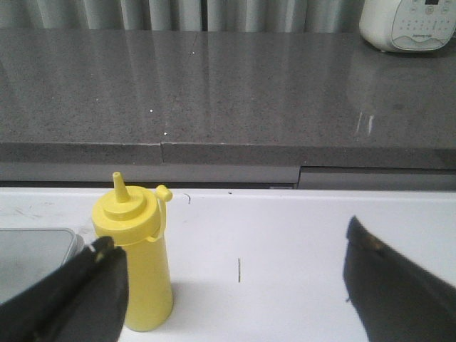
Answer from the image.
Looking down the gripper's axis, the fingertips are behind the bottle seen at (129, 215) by 17 centimetres.
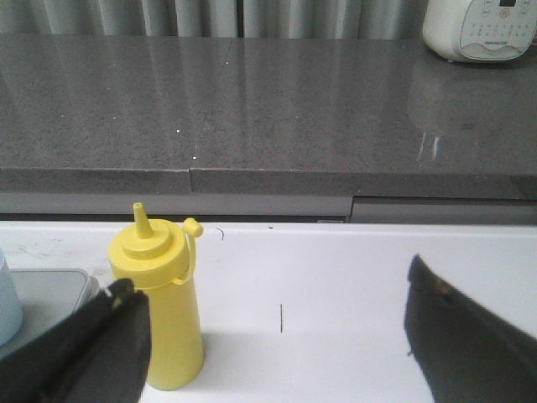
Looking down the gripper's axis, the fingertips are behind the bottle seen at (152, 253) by 17 centimetres.
